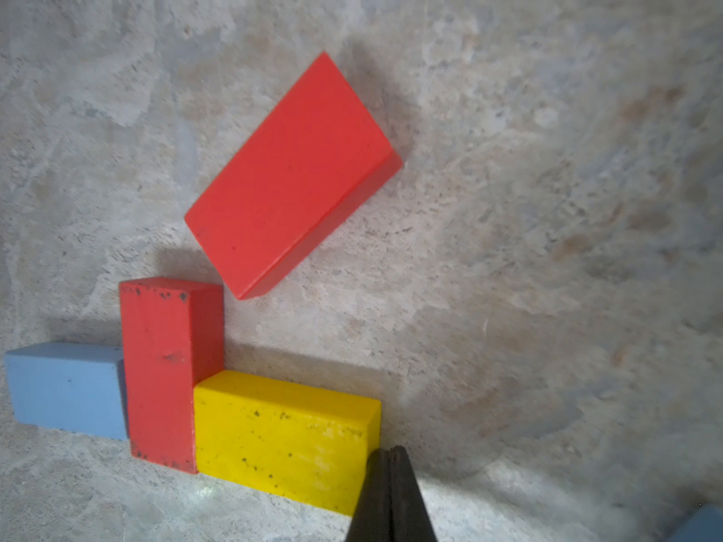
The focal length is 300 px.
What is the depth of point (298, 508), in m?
0.12
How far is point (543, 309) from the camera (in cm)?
8.5
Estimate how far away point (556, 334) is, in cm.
8.5
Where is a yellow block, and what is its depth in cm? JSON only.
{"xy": [286, 439], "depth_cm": 9.3}
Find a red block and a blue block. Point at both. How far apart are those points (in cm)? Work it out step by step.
Red block: at (171, 311), depth ≈ 10.0 cm
Blue block: at (66, 380), depth ≈ 11.9 cm
Gap across the image ≈ 6.1 cm
Depth gap = 11.9 − 10.0 = 1.9 cm
Total distance = √(gap across the image² + depth gap²) = √(6.1² + 1.9²) = 6.4 cm
